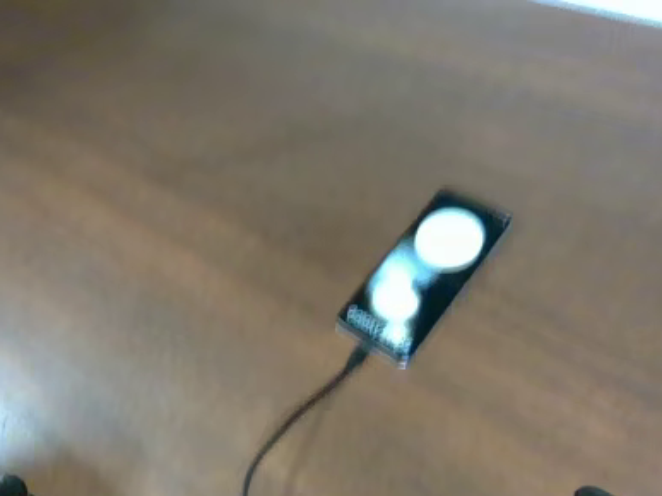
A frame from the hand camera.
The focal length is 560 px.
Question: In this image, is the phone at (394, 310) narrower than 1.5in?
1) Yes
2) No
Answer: 2

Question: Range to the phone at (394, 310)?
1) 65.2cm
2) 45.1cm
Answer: 2

